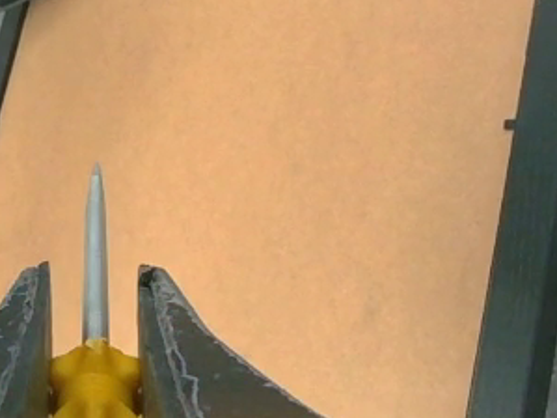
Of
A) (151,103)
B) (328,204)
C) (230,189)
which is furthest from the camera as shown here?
(151,103)

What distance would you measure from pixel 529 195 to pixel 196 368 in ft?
0.802

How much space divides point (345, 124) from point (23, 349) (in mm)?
277

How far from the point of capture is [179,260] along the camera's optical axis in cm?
38.7

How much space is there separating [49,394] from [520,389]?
0.736 feet

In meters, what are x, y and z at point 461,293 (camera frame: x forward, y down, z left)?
(0.320, 0.031, -0.065)

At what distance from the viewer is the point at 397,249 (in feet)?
1.105

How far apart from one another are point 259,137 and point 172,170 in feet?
0.165

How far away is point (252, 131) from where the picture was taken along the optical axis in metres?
0.385

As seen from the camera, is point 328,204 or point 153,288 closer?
point 153,288

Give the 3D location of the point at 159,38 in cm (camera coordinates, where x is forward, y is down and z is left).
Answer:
(43.2, -9.2, 6.5)

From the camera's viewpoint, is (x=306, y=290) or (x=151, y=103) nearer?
(x=306, y=290)

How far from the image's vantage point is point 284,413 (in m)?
0.083

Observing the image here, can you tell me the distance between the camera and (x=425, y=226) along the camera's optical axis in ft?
1.095

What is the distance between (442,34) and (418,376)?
13.9 centimetres

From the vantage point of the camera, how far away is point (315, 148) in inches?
14.44

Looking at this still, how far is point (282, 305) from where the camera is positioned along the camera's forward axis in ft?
1.165

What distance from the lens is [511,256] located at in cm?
31.5

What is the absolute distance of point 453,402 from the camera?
12.29 inches

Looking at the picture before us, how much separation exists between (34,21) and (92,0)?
0.049 m

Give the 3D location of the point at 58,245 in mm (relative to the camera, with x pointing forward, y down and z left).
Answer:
(429, 20, 120)

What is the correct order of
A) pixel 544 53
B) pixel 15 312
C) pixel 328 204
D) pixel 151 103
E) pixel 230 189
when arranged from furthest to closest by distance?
pixel 151 103, pixel 230 189, pixel 328 204, pixel 544 53, pixel 15 312

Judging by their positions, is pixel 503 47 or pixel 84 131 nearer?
pixel 503 47
